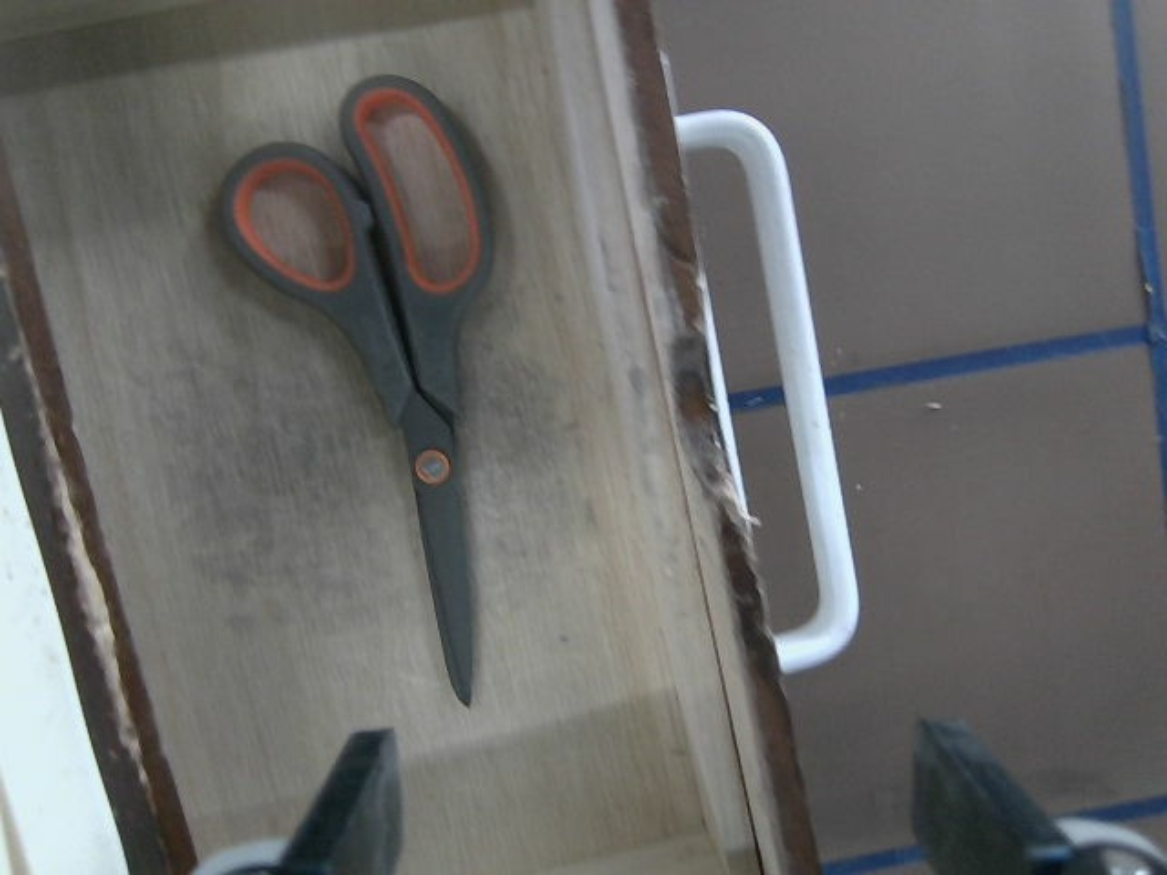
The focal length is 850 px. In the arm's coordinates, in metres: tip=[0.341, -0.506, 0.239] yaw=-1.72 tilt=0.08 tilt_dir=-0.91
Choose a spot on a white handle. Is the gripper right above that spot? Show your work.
White handle: pixel (815, 642)
Going straight down, the gripper lands at: (607, 601)
Error right in the picture ≈ 0.060 m
Error up in the picture ≈ -0.008 m
Picture right, in the arm's axes = (cos(yaw), sin(yaw)) = (cos(-1.72), sin(-1.72)) = (-0.149, -0.989)
Picture up, in the arm's axes = (-sin(yaw), cos(yaw)) = (0.989, -0.149)
Move = error right × picture right + error up × picture up = 0.060 × (-0.149, -0.989) + (-0.008) × (0.989, -0.149) = (-0.017, -0.058) m
New position = tip + move = (0.341, -0.506) + (-0.017, -0.058) = (0.324, -0.564) m
Length of the move = √((-0.017)² + (-0.058)²) = 0.060 m
Lined up (within 0.02 m)? 0.060 ≥ 0.02, so no
